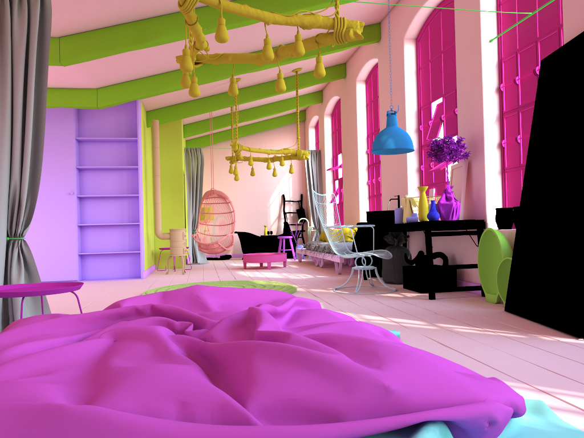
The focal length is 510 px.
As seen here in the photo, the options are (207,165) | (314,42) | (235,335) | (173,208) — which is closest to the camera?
(235,335)

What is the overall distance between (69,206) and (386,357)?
306 inches

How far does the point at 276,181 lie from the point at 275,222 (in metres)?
1.16

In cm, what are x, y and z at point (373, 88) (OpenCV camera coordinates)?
(152, -252, 937)

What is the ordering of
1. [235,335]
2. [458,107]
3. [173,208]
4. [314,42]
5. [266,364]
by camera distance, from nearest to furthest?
[266,364], [235,335], [314,42], [458,107], [173,208]

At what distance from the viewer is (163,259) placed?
10.6 metres

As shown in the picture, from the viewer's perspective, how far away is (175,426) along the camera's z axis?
1.11m

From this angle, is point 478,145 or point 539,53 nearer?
point 539,53

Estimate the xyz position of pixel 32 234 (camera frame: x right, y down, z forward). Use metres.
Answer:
(-4.15, 0.16, 8.07)

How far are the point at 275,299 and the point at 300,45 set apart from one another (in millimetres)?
2316

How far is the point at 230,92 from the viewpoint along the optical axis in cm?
487

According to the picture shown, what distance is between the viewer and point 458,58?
5.87m

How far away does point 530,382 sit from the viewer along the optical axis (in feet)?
8.01

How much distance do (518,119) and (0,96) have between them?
4699mm

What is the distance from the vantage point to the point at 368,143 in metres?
9.69

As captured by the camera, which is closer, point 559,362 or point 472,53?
point 559,362

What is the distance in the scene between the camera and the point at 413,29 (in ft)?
23.9

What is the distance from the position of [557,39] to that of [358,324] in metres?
3.92

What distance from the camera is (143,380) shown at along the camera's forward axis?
1.24m

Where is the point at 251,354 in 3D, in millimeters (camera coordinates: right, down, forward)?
(-111, 357, 1392)

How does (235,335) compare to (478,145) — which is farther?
(478,145)

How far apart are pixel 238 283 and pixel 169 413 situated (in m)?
5.73

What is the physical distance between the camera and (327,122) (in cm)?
1228
